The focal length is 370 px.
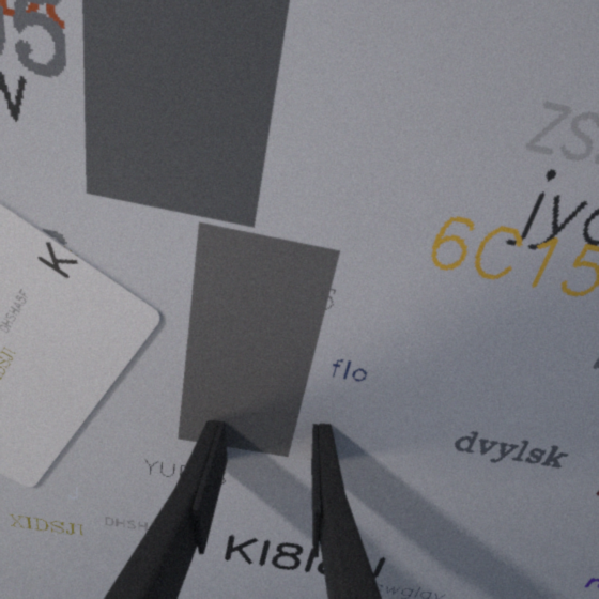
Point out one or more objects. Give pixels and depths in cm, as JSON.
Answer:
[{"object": "card", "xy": [56, 343], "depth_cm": 10.5}]

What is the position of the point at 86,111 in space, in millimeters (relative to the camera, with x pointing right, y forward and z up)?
(-47, 83, 42)

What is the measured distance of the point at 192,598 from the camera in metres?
0.151

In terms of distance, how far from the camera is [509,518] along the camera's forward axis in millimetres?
131

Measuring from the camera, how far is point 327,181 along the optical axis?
88mm

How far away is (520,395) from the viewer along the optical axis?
110 millimetres

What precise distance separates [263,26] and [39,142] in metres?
0.057

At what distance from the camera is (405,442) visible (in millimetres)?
118

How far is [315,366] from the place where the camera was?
107 millimetres

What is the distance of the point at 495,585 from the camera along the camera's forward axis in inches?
5.72

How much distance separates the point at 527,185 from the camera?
87mm

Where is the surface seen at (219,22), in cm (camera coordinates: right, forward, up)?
(-1.6, 7.6, 5.7)
